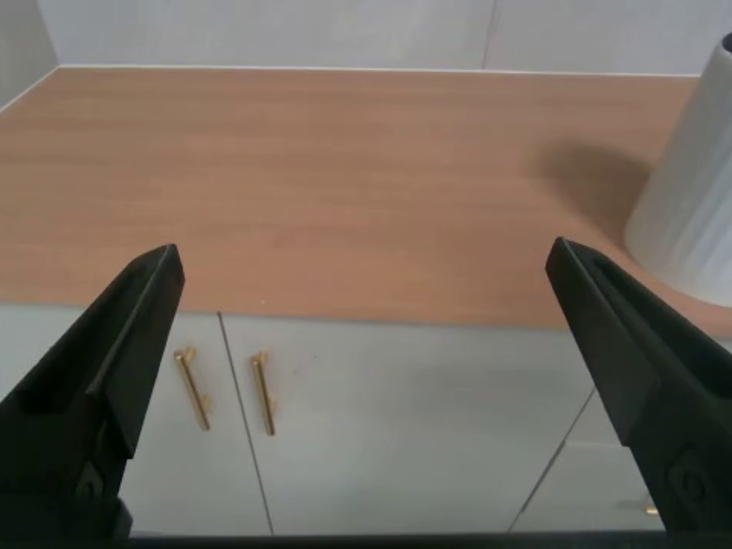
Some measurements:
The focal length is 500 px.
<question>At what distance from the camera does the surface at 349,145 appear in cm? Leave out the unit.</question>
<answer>60.9</answer>
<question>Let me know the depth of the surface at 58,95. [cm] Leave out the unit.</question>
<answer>71.2</answer>
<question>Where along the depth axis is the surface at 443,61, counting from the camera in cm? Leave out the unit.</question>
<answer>80.5</answer>
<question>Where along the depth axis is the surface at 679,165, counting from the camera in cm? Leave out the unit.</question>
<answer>39.8</answer>
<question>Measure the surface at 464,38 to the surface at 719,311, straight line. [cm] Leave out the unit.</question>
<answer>55.1</answer>
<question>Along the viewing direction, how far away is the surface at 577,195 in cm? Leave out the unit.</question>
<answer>53.7</answer>
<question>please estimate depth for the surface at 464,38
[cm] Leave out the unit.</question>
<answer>78.2</answer>
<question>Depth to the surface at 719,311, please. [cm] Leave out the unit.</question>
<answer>42.2</answer>
